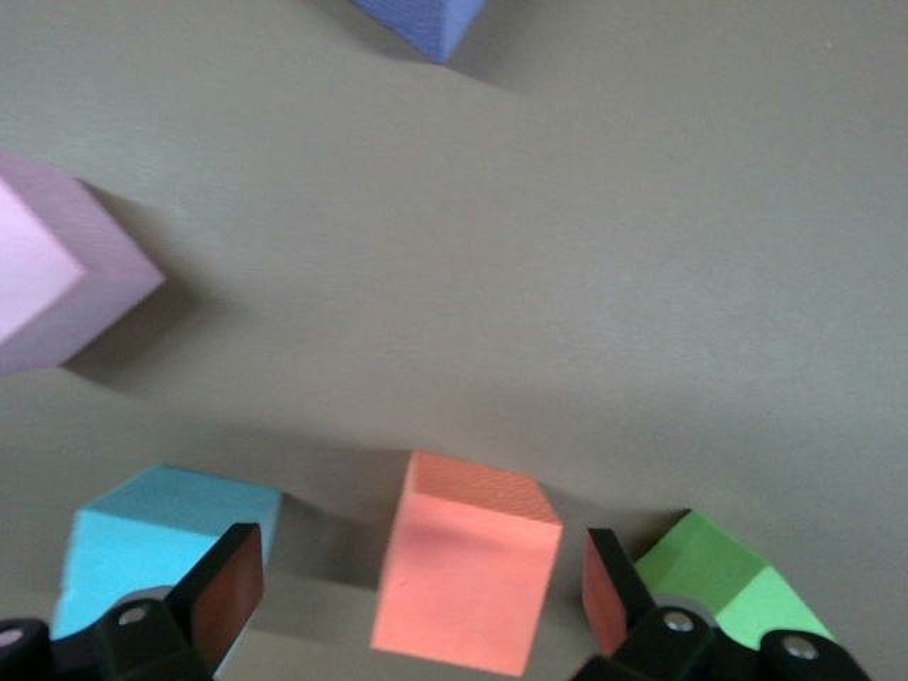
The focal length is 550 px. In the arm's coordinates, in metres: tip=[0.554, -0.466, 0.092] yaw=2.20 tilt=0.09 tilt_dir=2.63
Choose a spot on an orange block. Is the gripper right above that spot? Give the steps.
Orange block: pixel (461, 582)
Where the gripper would land: (422, 508)
Error right in the image ≈ 0.014 m
Error up in the image ≈ -0.029 m
Image right, in the arm's axes = (cos(yaw), sin(yaw)) = (cos(2.20), sin(2.20)) = (-0.589, 0.808)
Image up, in the arm's axes = (-sin(yaw), cos(yaw)) = (-0.808, -0.589)
Move = error right · image right + error up · image up = 0.014 · (-0.589, 0.808) + (-0.029) · (-0.808, -0.589) = (0.015, 0.028) m
Target = tip + move = (0.554, -0.466) + (0.015, 0.028) = (0.569, -0.438) m
Length of the move = √(0.015² + 0.028²) = 0.032 m
Lined up (within 0.02 m)? 0.032 ≥ 0.02, so no
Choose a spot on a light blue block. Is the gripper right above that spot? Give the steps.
Light blue block: pixel (142, 546)
Where the gripper would land: (422, 508)
Error right in the image ≈ -0.102 m
Error up in the image ≈ -0.011 m
Image right, in the arm's axes = (cos(yaw), sin(yaw)) = (cos(2.20), sin(2.20)) = (-0.589, 0.808)
Image up, in the arm's axes = (-sin(yaw), cos(yaw)) = (-0.808, -0.589)
Move = error right · image right + error up · image up = -0.102 · (-0.589, 0.808) + (-0.011) · (-0.808, -0.589) = (0.069, -0.076) m
Target = tip + move = (0.554, -0.466) + (0.069, -0.076) = (0.623, -0.542) m
Length of the move = √(0.069² + (-0.076)²) = 0.103 m
Lined up (within 0.02 m)? 0.103 ≥ 0.02, so no
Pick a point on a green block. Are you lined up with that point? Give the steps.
Green block: pixel (722, 573)
Where the gripper would land: (422, 508)
Error right in the image ≈ 0.126 m
Error up in the image ≈ -0.039 m
Image right, in the arm's axes = (cos(yaw), sin(yaw)) = (cos(2.20), sin(2.20)) = (-0.589, 0.808)
Image up, in the arm's axes = (-sin(yaw), cos(yaw)) = (-0.808, -0.589)
Move = error right · image right + error up · image up = 0.126 · (-0.589, 0.808) + (-0.039) · (-0.808, -0.589) = (-0.043, 0.125) m
Target = tip + move = (0.554, -0.466) + (-0.043, 0.125) = (0.511, -0.341) m
Length of the move = √((-0.043)² + 0.125²) = 0.132 m
Lined up (within 0.02 m)? 0.132 ≥ 0.02, so no
